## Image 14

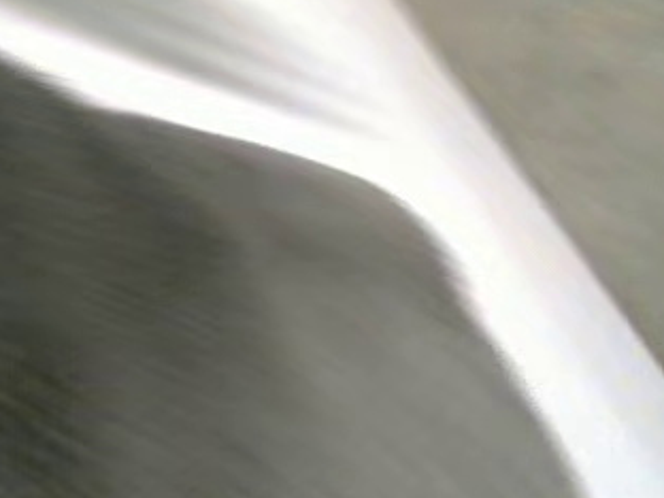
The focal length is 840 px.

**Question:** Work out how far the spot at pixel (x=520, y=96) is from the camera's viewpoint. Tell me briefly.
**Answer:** 773 millimetres from the camera.

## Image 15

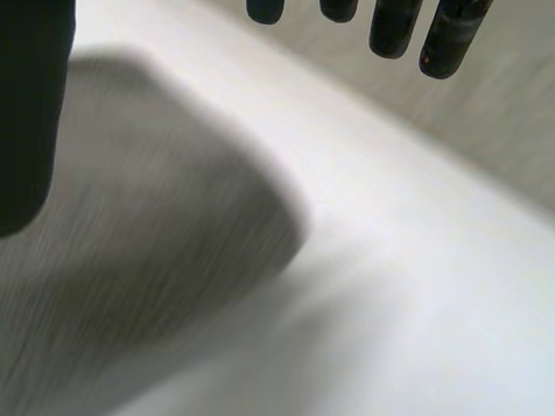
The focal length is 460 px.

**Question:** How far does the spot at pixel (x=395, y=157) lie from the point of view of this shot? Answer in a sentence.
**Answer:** I'd estimate 576 millimetres.

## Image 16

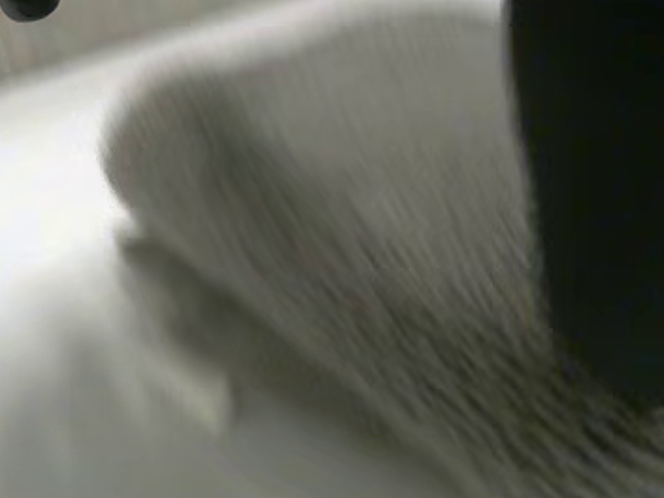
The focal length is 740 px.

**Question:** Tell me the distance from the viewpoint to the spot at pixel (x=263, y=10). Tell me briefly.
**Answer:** Roughly 722 millimetres.

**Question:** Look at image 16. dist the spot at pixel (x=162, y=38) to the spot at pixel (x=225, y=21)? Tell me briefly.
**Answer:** Looks like 64 millimetres.

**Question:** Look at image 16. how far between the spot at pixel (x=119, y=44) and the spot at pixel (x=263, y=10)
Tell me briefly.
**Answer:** Around 145 millimetres, point to point.

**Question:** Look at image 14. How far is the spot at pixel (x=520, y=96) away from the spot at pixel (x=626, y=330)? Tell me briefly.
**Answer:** approx 224 millimetres

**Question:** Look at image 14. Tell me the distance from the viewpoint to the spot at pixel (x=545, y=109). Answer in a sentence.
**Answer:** It's 759 millimetres away.

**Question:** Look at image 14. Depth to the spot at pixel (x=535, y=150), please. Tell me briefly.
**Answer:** 759 millimetres from the camera.

